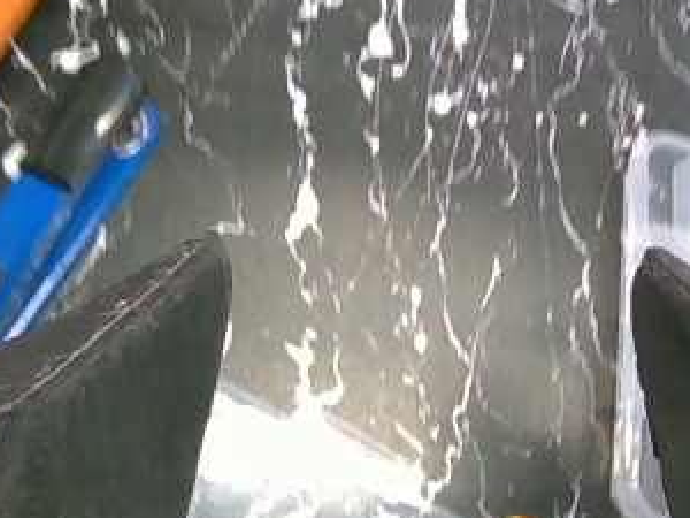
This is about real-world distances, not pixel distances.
> Measure the straight-line distance from the point at (x=461, y=139) to the point at (x=238, y=148). No need to be exact.
5 inches
> how much further is the point at (x=171, y=194) than the point at (x=72, y=344) from the cam
No need to be exact.
13 inches
> depth from camera for the point at (x=238, y=148)
No need to be exact.
18 inches
> camera distance: the point at (x=65, y=397) less than the point at (x=461, y=139)?
yes
> Could you tell me how far apart the point at (x=65, y=397) and the point at (x=171, y=194) really are? No need to be exact.
14 inches
> Tell me the distance between the camera and the point at (x=615, y=35). No need to be exact.
20 inches
> Depth to the point at (x=201, y=185), please. No need to be exact.
17 inches
